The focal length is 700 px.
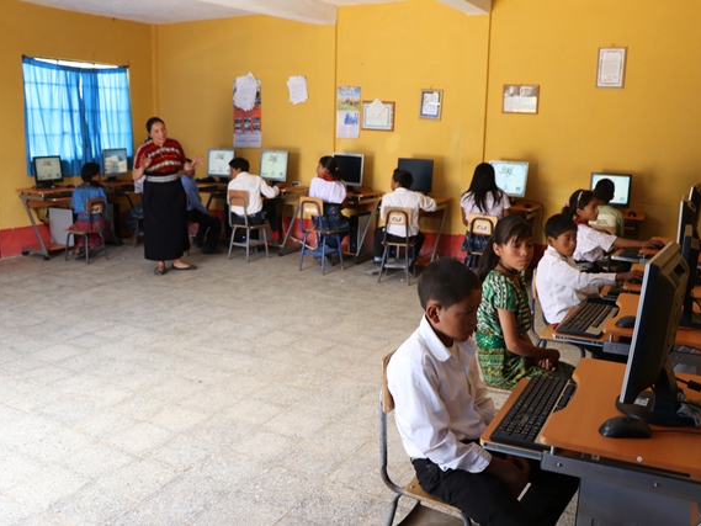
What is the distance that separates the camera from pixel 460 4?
19.4 ft

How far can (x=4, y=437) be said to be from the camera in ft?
10.4

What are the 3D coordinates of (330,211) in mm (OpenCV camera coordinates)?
(-189, -495, 6711)

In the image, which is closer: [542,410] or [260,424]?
[542,410]

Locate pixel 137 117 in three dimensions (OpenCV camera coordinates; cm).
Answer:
(-255, -174, 841)

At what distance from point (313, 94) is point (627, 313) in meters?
5.31

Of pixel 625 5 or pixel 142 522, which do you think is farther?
pixel 625 5

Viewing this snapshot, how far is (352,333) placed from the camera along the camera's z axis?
189 inches

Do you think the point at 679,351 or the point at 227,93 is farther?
the point at 227,93

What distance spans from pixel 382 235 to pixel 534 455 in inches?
199

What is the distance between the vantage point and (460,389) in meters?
1.92

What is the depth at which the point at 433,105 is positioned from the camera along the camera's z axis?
22.5 feet

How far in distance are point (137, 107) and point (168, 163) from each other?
8.62 ft

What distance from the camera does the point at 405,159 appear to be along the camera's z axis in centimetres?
690

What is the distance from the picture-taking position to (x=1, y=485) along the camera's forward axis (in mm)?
2743

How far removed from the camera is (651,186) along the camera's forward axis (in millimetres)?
5955

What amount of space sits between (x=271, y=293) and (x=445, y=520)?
3947 millimetres

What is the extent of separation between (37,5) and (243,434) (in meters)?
5.85

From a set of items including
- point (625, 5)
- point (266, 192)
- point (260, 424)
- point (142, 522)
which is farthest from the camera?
point (266, 192)

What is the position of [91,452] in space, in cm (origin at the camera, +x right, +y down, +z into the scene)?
(-112, 82, 303)

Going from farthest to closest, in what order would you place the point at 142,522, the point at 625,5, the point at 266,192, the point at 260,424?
the point at 266,192
the point at 625,5
the point at 260,424
the point at 142,522

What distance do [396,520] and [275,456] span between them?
70 cm

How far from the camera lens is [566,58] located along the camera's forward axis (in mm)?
6116
